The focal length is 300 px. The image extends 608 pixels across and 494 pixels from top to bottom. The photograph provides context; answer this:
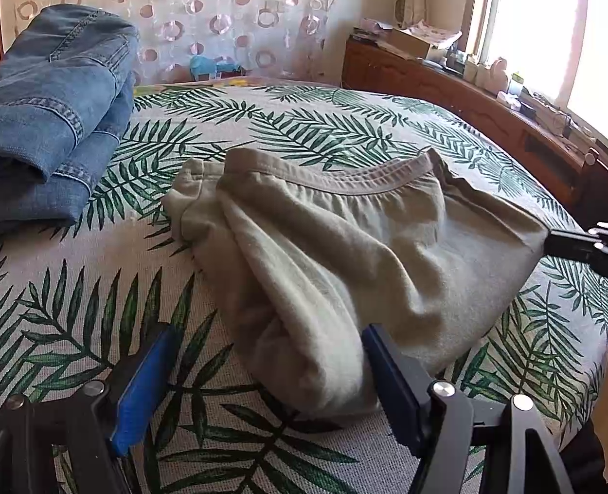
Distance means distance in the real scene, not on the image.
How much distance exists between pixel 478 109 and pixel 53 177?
1.570 metres

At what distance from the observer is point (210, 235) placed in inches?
5.15

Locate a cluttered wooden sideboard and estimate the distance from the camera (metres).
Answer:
(446, 87), 1.292 metres

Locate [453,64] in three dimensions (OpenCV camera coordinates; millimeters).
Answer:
(952, -1103, 1437)

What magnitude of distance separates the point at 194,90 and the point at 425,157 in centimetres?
28.4

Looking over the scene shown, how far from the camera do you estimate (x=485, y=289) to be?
0.136 m

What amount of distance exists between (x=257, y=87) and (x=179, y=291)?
1.048 feet

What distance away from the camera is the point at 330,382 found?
0.280 feet

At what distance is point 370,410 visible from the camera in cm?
9.9

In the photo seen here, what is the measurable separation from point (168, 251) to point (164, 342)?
0.199 ft

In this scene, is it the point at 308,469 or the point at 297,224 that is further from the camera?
the point at 297,224

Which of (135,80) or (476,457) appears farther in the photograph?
(135,80)

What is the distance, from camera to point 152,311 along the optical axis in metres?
0.119

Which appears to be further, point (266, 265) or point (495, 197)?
point (495, 197)

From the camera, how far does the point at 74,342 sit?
9.9 centimetres

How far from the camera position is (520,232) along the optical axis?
0.166 meters

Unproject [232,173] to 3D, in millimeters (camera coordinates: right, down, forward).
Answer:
(-32, -34, 133)

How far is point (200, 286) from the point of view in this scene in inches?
5.27
